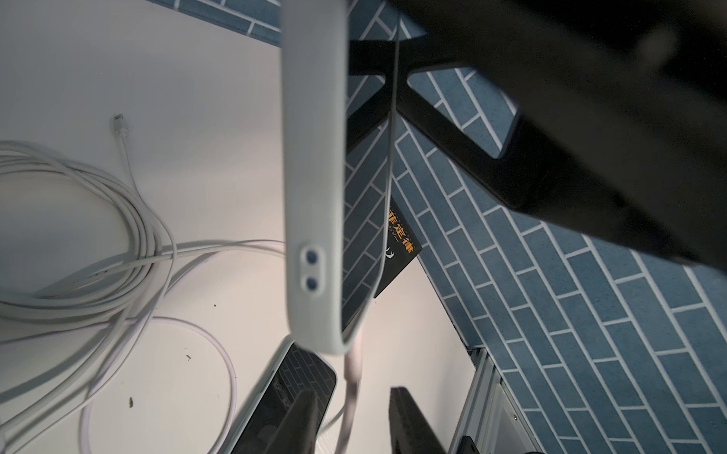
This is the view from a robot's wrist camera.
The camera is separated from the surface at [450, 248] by 577 mm.
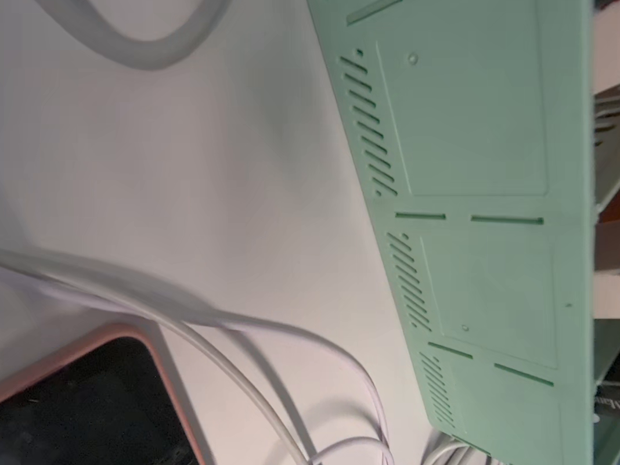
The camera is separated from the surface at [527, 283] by 170 mm.
